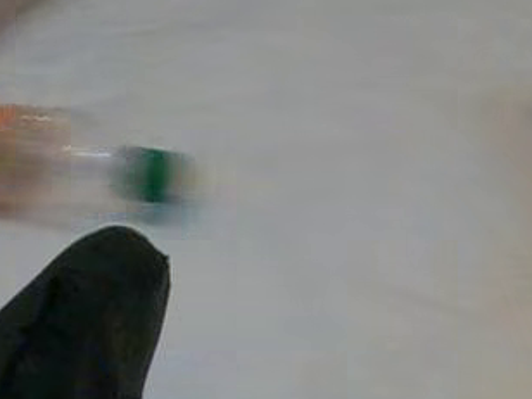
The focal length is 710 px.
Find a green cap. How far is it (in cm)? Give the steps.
Pixel: (149, 177)
Edges: (148, 201), (155, 149)
Span in pixels = sqrt((155 - 148)**2 + (201 - 149)**2) = 52 px
Real span ~ 2.8 cm
Distance from the camera = focal length * real span / span in pixels = 710 * 2.8 / 52 = 38.2 cm
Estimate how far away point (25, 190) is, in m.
0.39
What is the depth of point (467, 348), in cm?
33.1
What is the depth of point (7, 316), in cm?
7.2
